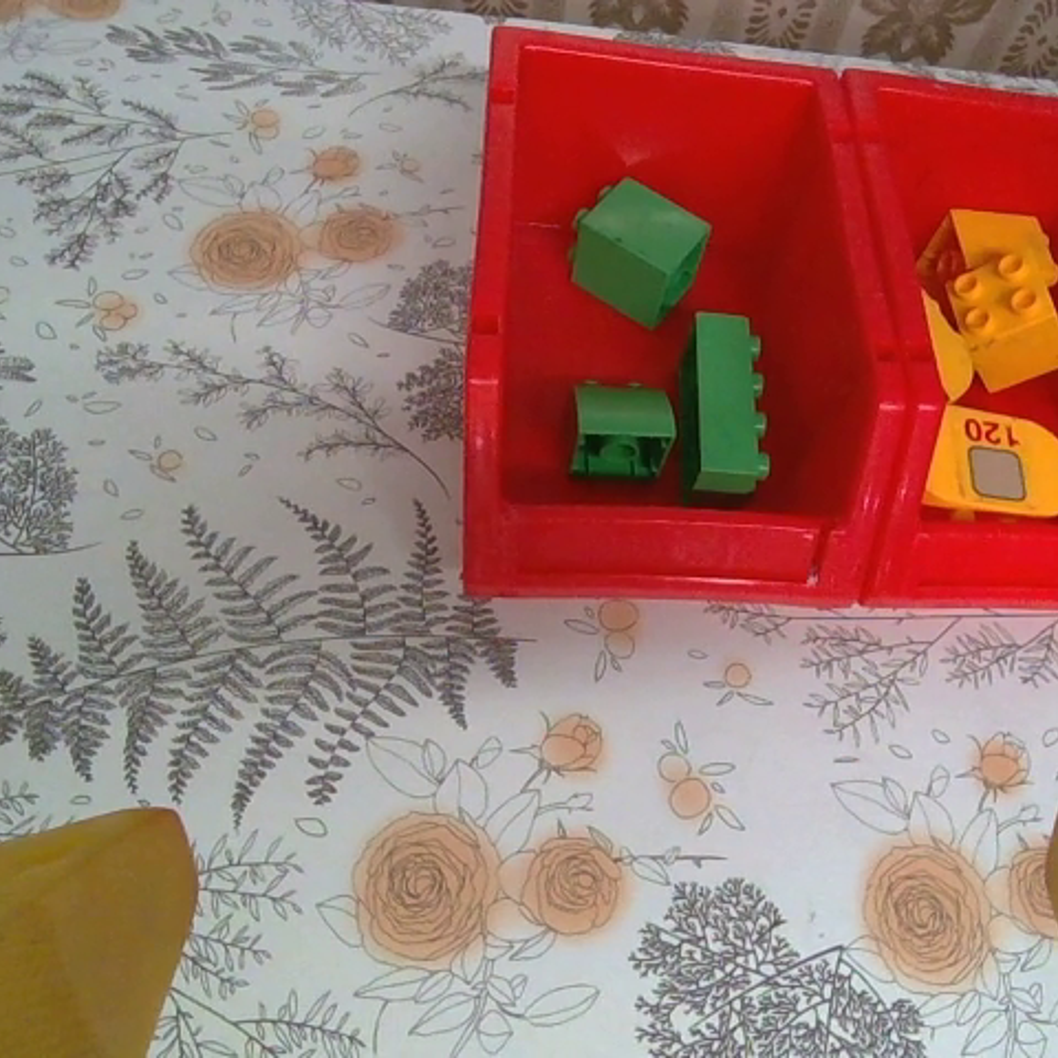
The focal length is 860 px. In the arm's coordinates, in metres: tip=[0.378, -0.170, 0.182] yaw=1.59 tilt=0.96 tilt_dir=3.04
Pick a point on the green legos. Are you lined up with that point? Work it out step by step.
Green legos: pixel (728, 402)
Spot straight below the gripper: (518, 935)
Offset right in the picture ≈ 0.060 m
Offset up in the picture ≈ 0.157 m
Picture right, in the arm's axes = (cos(yaw), sin(yaw)) = (cos(1.59), sin(1.59)) = (-0.019, 1.000)
Picture up, in the arm's axes = (-sin(yaw), cos(yaw)) = (-1.000, -0.019)
Move = offset right × picture right + offset up × picture up = 0.060 × (-0.019, 1.000) + 0.157 × (-1.000, -0.019) = (-0.158, 0.057) m
Goal = tip + move = (0.378, -0.170) + (-0.158, 0.057) = (0.220, -0.113) m
Distance to move = √((-0.158)² + 0.057²) = 0.168 m
Lined up (within 0.02 m)? 0.168 ≥ 0.02, so no
